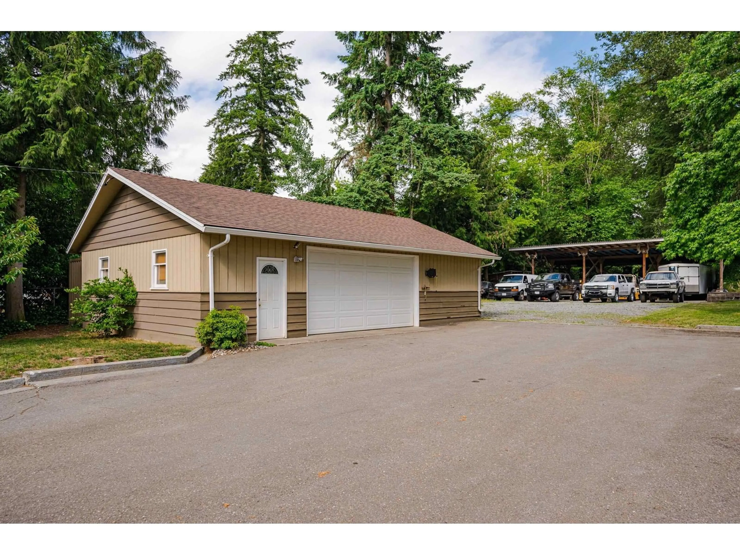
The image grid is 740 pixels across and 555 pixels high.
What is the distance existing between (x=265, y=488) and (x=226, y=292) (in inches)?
303

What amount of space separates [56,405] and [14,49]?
1405 cm

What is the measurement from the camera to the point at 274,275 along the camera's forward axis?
11.5 meters

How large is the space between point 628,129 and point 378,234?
3417cm

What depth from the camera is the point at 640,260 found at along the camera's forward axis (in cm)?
3388

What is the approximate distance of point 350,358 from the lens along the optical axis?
8.84m

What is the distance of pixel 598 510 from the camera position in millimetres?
2895

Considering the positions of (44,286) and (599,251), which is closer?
(44,286)

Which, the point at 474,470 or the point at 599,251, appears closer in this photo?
the point at 474,470

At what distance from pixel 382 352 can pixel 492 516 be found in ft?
22.0

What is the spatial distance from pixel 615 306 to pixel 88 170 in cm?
2406

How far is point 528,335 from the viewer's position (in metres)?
12.1

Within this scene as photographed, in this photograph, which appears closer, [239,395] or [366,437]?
[366,437]

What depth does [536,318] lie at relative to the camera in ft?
57.0

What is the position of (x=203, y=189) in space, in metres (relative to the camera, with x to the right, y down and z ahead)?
(-4.72, -2.49, 12.88)

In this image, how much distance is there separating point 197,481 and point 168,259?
28.8 feet

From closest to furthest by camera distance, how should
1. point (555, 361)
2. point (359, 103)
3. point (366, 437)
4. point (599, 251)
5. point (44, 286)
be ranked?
point (366, 437) < point (555, 361) < point (44, 286) < point (359, 103) < point (599, 251)

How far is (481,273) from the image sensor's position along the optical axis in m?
34.8

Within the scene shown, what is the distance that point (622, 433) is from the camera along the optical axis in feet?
14.3

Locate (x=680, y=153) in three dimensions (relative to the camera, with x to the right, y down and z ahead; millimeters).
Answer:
(11348, -4512, 16625)

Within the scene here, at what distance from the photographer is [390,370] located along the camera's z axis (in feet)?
25.0

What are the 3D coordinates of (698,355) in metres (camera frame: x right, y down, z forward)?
(6.40, 1.51, 8.87)

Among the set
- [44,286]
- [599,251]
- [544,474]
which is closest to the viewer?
[544,474]
